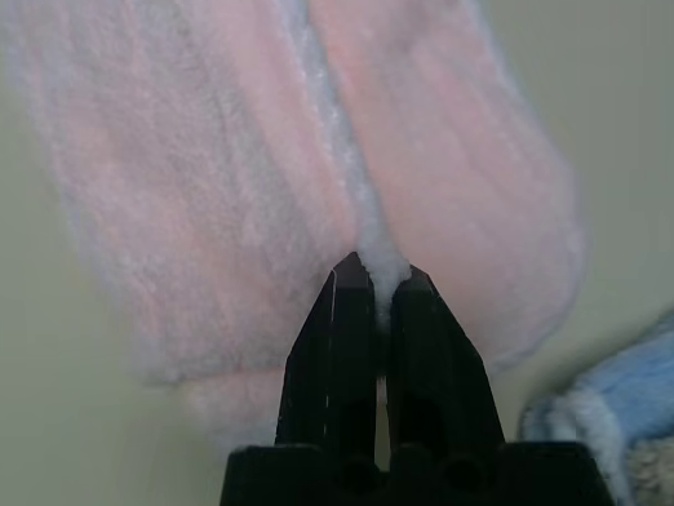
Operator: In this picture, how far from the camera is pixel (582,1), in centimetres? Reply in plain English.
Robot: Pixel (582,1) is at a depth of 19 centimetres.
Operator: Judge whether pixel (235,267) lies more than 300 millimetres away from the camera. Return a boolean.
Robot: false
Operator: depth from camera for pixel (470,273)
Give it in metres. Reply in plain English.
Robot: In this image, the depth of pixel (470,273) is roughly 0.17 metres.
